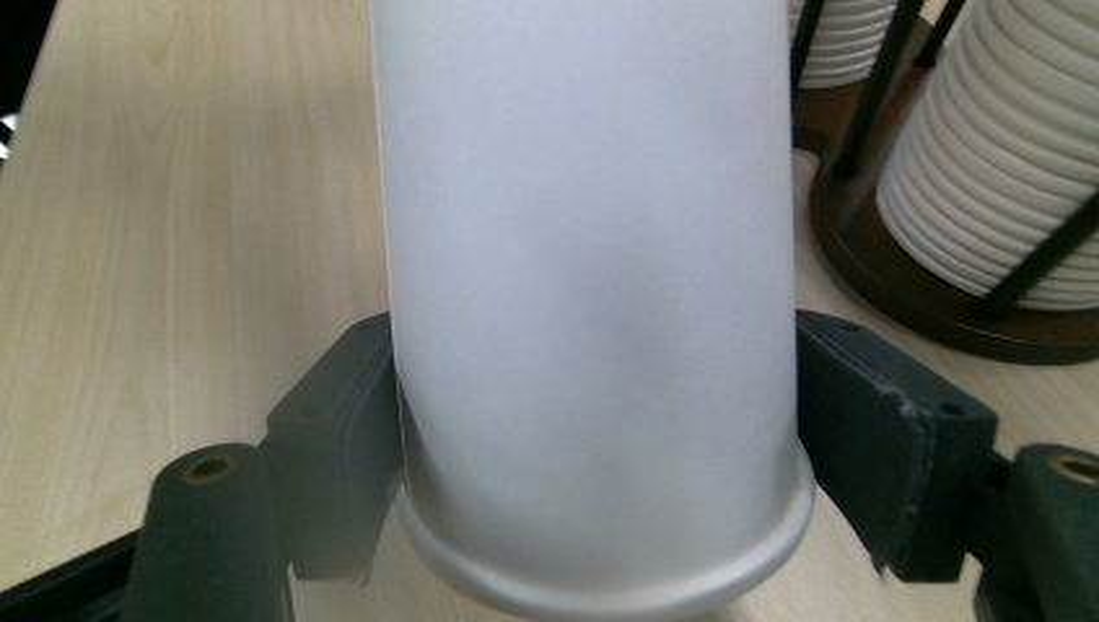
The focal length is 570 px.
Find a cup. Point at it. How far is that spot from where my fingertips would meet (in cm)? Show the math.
Where the fingertips would meet: at (593, 343), depth ≈ 11.2 cm
Cup: at (589, 299), depth ≈ 6.3 cm
Ahead = object depth - fingertip depth = 6.3 - 11.2 = -4.9 cm
Right of the fingertips ≈ -0.4 cm
Down from the fingertips ≈ -0.8 cm
Distance = √(ahead² + right² + down²) = √((-4.9)² + (-0.4)² + (-0.8)²) = 5.0 cm
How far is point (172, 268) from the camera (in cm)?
21.6
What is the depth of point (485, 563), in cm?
7.2
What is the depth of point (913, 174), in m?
0.163
